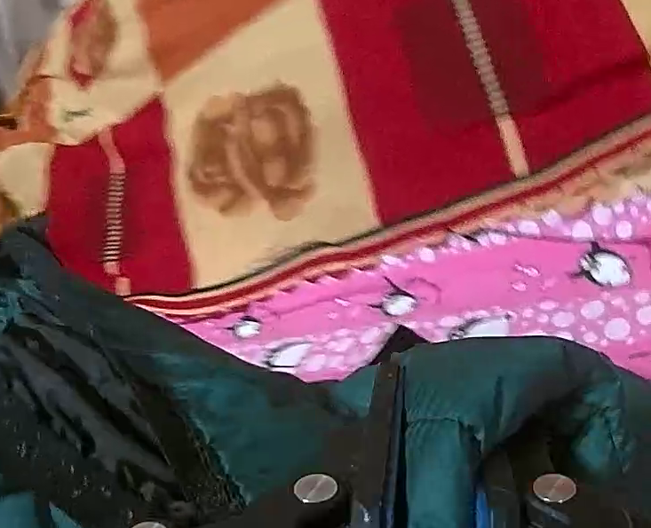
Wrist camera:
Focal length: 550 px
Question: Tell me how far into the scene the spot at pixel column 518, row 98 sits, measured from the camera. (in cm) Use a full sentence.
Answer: The camera sees the spot at pixel column 518, row 98 at a depth of 42.1 cm.

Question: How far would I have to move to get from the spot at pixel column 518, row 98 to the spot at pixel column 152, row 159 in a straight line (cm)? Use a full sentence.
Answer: Measured point to point, the spot at pixel column 518, row 98 and the spot at pixel column 152, row 159 are 48.7 cm apart.

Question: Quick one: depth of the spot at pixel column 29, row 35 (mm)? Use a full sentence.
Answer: Looking through the camera, the spot at pixel column 29, row 35 is about 1060 mm away.

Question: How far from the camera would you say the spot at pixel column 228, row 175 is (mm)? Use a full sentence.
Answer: From the viewpoint of this photo, the spot at pixel column 228, row 175 is 618 mm away.

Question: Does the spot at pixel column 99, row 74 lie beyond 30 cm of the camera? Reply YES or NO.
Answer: YES

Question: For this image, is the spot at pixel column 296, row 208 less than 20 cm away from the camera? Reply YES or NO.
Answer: NO

